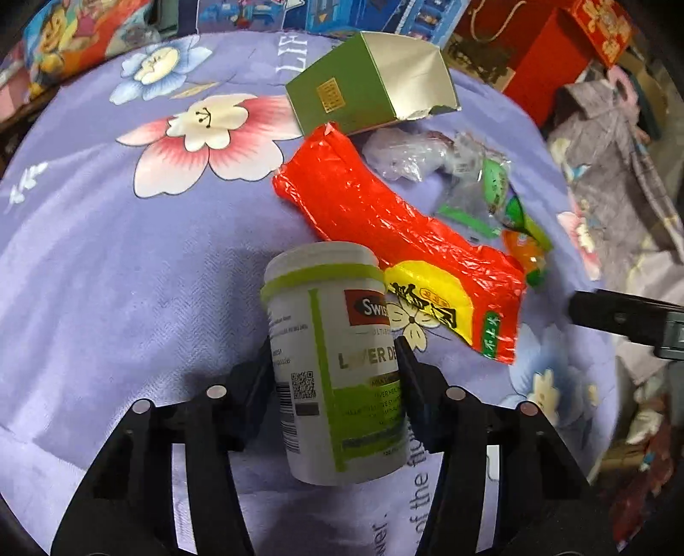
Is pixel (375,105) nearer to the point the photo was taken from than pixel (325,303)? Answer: no
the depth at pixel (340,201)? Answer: 15.5 centimetres
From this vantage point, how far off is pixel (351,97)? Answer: 13.6 centimetres
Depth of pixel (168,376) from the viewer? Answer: 10.4 centimetres
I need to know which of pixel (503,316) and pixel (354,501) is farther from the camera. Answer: pixel (503,316)
